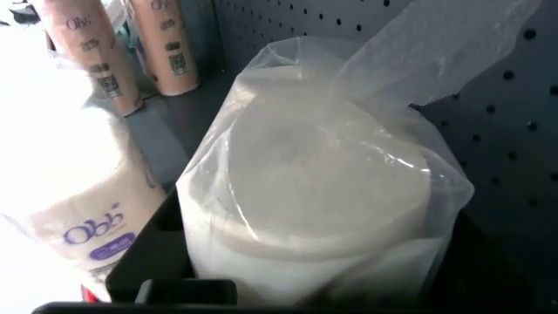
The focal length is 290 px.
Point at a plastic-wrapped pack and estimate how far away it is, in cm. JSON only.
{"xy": [82, 197], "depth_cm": 13.6}
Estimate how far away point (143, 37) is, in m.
0.43
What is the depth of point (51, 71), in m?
0.21
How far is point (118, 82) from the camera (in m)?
0.42
